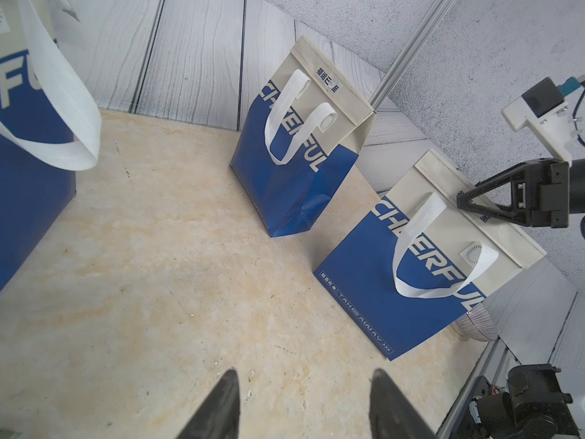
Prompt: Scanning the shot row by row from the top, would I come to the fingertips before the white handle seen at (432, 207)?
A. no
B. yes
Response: A

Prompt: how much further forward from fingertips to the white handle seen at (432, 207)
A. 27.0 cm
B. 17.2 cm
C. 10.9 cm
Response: A

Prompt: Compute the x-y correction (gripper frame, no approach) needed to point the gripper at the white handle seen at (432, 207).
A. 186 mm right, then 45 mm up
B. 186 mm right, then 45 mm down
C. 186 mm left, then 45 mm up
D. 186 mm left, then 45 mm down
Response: B

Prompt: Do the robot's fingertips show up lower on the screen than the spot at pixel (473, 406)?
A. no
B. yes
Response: A

